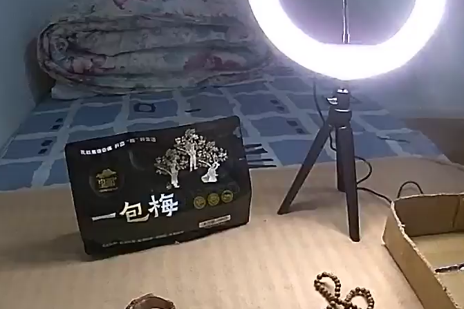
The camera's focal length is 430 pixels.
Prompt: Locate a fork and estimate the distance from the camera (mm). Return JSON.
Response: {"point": null, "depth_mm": null}

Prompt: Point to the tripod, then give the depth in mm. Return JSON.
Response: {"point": [343, 160], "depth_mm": 555}

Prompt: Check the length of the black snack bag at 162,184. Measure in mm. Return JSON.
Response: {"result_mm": 236}

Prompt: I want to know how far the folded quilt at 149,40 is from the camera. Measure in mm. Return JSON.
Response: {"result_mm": 1188}

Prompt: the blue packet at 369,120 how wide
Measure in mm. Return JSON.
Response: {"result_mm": null}

